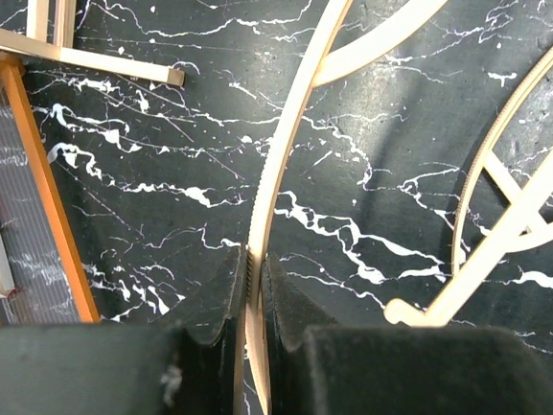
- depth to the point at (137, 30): 0.337 metres.
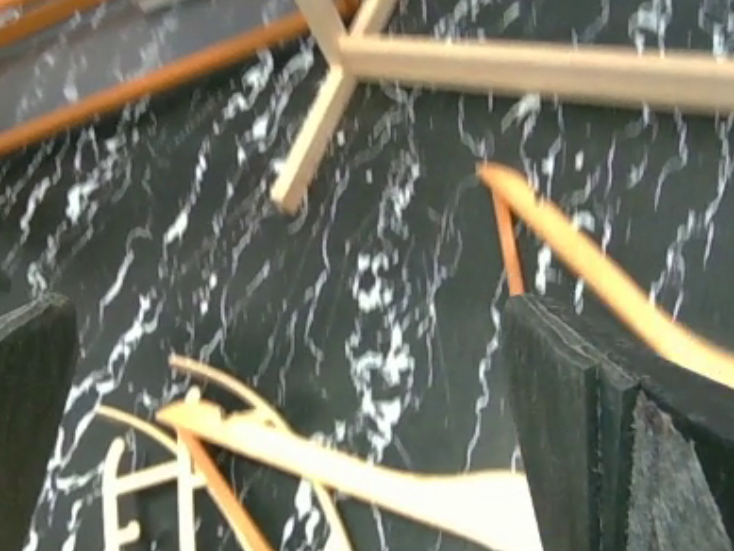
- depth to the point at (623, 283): 0.464 metres.
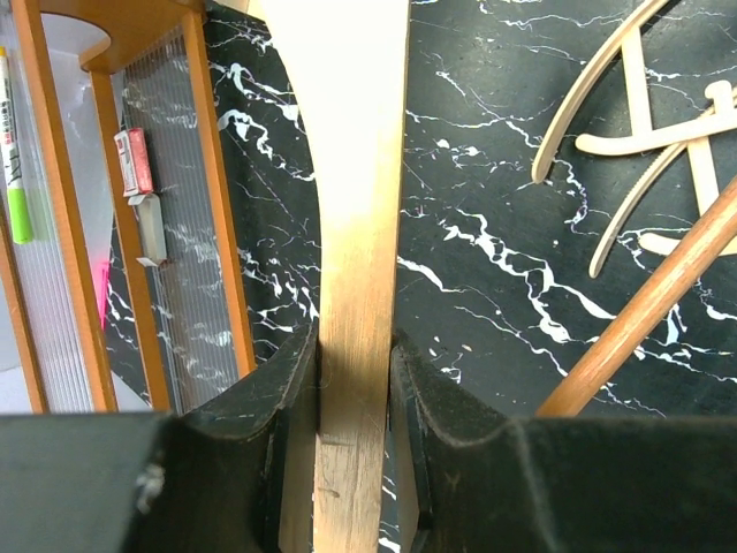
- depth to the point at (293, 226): 0.406 metres.
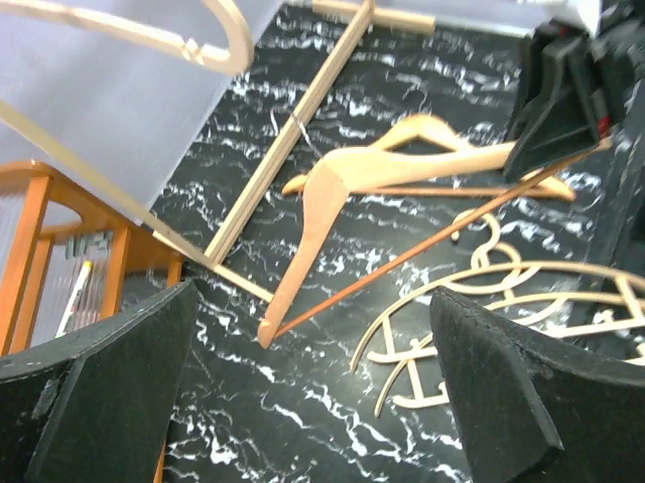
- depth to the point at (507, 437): 0.088 metres.
